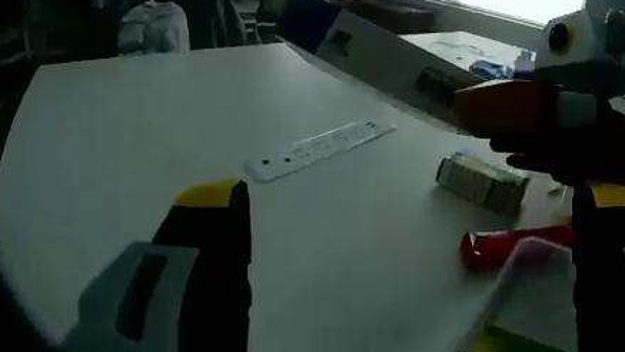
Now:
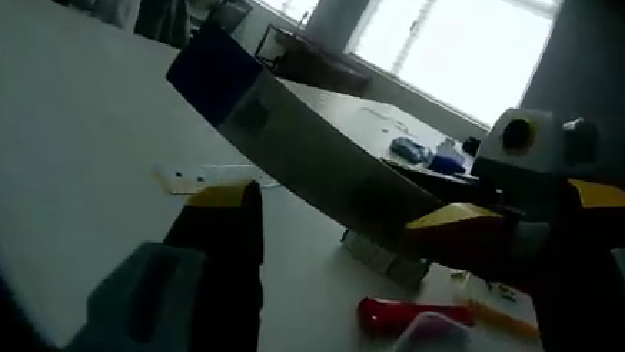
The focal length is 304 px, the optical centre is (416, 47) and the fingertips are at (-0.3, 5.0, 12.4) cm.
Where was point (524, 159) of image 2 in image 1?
[567, 56]
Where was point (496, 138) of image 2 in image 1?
[546, 43]
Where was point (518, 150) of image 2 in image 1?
[562, 50]
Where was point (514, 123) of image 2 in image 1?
[555, 28]
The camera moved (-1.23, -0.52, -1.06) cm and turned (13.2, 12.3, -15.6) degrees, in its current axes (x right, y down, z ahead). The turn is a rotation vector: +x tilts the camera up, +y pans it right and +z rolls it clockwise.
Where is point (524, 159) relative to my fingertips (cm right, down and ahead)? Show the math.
Match in image 1: (567, 56)
Lens distortion: too large to triangulate
Estimated depth ≈ 19.3 cm
Right of the camera ≈ 7.5 cm
Down from the camera ≈ 7.8 cm
From the fingertips = (right, down, depth) − fingertips = (7.5, 7.8, 19.3) − (-0.3, 5.0, 12.4) = (7.8, 2.8, 6.9) cm
Between the fingers? no
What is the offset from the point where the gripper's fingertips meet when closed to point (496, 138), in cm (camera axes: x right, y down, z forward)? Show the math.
Match in image 1: (546, 43)
Lens distortion: too large to triangulate
Estimated depth ≈ 21.8 cm
Right of the camera ≈ 6.1 cm
Down from the camera ≈ 6.9 cm
From the fingertips = (right, down, depth) − fingertips = (6.1, 6.9, 21.8) − (-0.3, 5.0, 12.4) = (6.4, 1.9, 9.4) cm
Between the fingers? no
